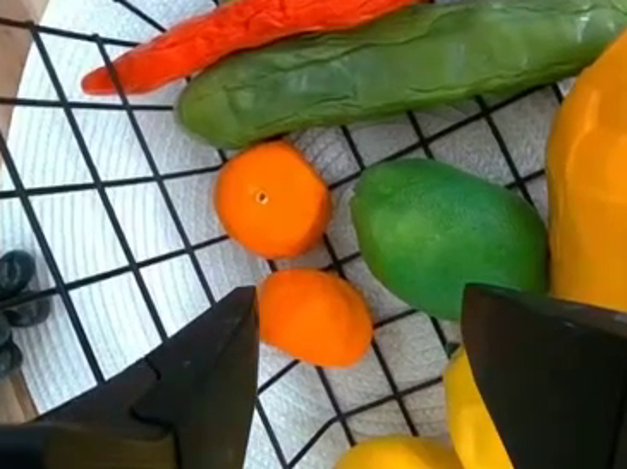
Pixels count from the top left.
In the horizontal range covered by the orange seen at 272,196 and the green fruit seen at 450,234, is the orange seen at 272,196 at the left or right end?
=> left
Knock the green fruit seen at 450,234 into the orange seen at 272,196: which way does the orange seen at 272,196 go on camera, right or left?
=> left
